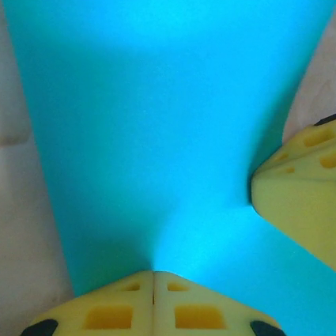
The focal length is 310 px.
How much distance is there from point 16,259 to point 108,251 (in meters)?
0.023

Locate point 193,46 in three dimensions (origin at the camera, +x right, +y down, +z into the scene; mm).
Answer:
(7, -35, 90)

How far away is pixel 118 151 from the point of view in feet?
0.261

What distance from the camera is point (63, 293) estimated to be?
7.6 centimetres

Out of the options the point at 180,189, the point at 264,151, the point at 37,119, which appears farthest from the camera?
the point at 264,151

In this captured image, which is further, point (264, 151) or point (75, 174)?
point (264, 151)

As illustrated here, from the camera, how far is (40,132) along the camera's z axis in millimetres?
66

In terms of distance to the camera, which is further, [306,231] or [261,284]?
[261,284]

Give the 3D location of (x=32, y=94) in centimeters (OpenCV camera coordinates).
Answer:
(-2.8, -1.5, 6.4)

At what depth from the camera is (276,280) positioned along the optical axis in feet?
0.463

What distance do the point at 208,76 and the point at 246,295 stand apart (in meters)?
0.088

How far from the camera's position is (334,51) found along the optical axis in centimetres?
14.3

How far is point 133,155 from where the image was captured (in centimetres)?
8.3

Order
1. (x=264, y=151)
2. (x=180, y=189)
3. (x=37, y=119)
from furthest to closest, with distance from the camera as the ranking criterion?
(x=264, y=151), (x=180, y=189), (x=37, y=119)

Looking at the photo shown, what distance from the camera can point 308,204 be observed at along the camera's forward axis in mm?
98

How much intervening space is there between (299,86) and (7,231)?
11.8cm

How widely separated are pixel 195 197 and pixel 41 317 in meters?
0.056

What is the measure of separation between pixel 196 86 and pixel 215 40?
0.61 inches

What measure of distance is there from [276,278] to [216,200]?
59mm

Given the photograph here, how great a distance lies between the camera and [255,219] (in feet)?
0.409

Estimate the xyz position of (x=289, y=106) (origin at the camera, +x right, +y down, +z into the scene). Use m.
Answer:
(0.049, -0.025, 0.127)

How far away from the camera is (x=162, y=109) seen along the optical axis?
0.285 ft

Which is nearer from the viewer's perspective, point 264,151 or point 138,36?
point 138,36
